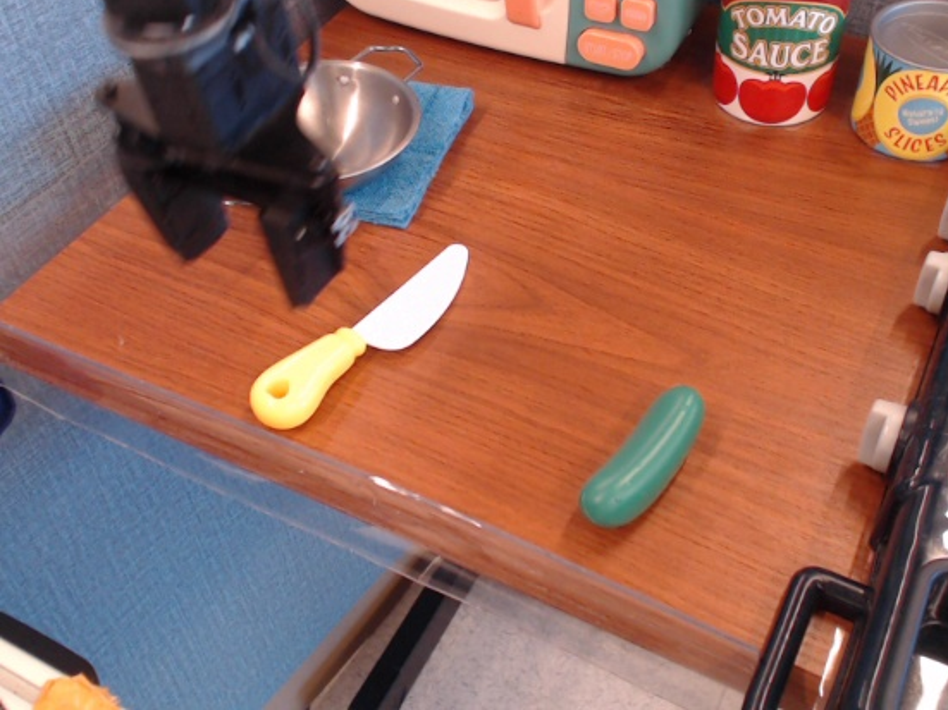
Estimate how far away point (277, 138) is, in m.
0.348
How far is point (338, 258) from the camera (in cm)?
38.8
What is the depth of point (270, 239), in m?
0.355
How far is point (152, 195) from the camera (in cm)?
37.8
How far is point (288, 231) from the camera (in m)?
0.347
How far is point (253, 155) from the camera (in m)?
0.343
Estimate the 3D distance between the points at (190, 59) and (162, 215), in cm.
8.8
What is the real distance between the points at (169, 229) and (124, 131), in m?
0.039
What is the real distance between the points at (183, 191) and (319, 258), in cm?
6.1
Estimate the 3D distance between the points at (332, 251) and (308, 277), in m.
0.022
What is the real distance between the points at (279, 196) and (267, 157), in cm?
1.5
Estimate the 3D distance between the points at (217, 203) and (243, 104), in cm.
7.7
